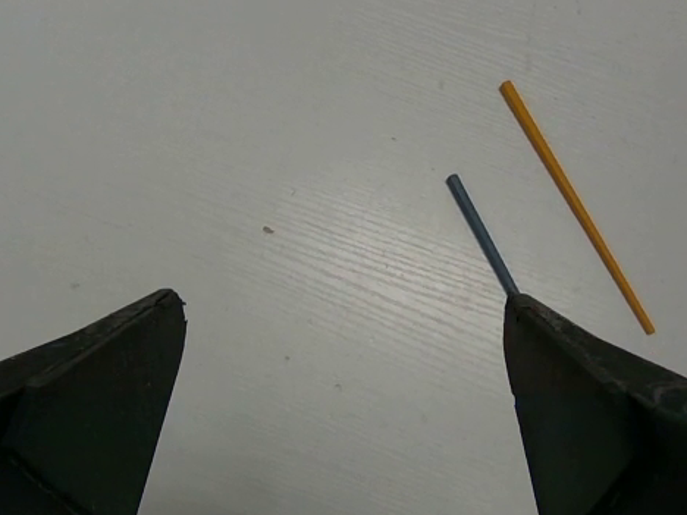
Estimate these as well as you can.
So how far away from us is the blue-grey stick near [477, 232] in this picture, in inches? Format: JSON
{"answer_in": 14.3}
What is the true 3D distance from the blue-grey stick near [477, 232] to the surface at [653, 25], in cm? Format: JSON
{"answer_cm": 20.9}
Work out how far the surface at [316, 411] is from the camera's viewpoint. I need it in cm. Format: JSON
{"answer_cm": 34.1}
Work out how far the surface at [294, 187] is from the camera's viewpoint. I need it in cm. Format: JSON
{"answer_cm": 37.0}
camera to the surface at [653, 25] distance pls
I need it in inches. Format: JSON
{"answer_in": 15.8}
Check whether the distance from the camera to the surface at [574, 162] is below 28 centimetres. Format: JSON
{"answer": false}
